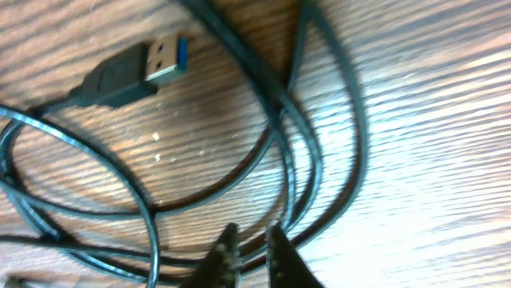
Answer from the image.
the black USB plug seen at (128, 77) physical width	1.5 cm
